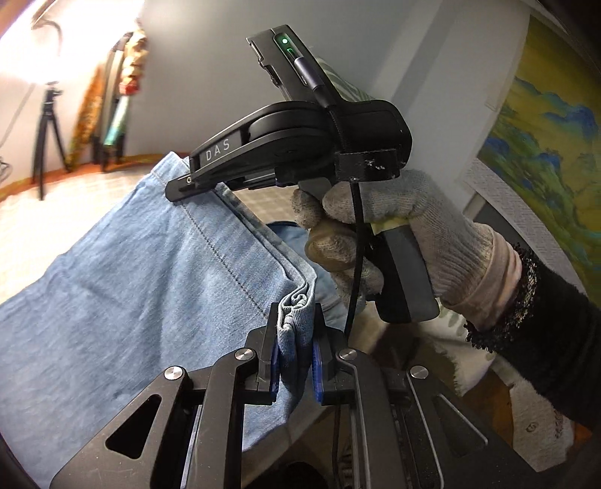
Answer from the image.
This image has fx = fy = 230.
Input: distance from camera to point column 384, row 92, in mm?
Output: Its depth is about 878 mm.
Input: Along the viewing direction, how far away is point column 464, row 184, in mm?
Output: Point column 464, row 184 sits about 1013 mm away.
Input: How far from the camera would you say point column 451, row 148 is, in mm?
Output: About 978 mm from the camera.
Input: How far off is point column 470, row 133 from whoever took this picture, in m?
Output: Point column 470, row 133 sits about 0.867 m away.
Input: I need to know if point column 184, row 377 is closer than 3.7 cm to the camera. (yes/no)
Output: No
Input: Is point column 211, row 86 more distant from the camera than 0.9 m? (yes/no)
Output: No
